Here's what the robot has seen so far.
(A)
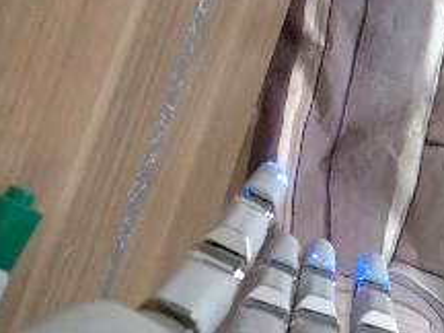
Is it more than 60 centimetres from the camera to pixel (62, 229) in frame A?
Nope.

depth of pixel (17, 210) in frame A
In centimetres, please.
Somewhere near 19.6 centimetres.

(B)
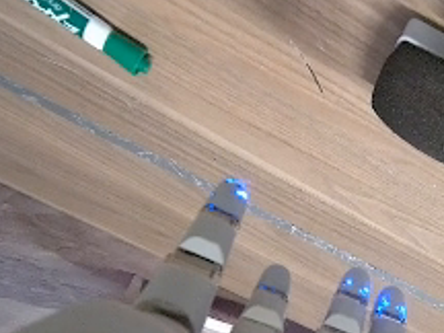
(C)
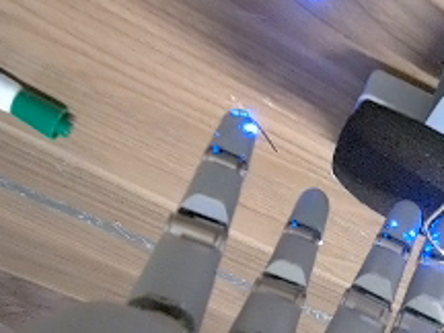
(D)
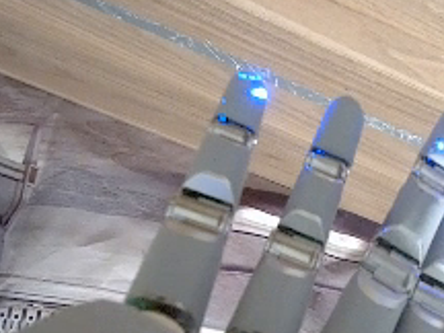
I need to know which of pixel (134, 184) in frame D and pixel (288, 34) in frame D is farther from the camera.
I'd go with pixel (134, 184) in frame D.

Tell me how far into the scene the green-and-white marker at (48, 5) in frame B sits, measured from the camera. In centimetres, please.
35.5 centimetres.

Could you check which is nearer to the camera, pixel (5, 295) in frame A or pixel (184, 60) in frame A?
Pixel (5, 295) in frame A is closest.

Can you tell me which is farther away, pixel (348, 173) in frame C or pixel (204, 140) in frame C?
pixel (204, 140) in frame C

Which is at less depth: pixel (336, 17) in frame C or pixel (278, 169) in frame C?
Pixel (336, 17) in frame C, it seems.

